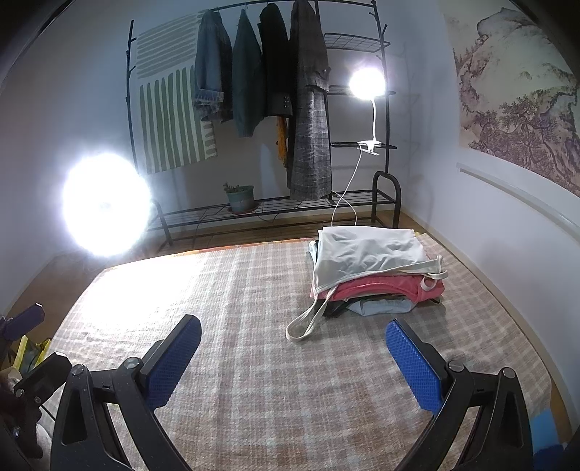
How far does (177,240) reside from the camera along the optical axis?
140.9 centimetres

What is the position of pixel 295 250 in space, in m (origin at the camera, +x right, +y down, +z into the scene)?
(0.009, -0.003, 0.600)

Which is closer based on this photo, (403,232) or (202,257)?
(403,232)

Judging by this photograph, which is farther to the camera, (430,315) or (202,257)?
(202,257)

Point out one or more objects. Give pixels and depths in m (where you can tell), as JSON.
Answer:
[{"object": "black clothes rack", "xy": [327, 115]}, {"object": "potted plant", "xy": [239, 197], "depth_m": 1.110}]

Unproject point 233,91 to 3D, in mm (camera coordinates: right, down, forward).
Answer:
(-233, -635, 694)

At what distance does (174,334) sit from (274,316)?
32.8 centimetres

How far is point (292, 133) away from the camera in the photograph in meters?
0.902

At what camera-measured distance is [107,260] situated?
688 mm

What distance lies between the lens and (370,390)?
25.8cm

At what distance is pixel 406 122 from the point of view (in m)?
1.263

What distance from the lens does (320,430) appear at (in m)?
0.215

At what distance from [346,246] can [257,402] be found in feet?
1.061

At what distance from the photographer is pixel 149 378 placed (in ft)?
0.190

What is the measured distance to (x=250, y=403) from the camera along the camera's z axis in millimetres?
254

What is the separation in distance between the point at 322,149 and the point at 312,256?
594mm

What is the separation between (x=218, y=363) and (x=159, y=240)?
1377 millimetres

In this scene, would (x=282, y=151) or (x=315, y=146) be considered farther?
(x=282, y=151)
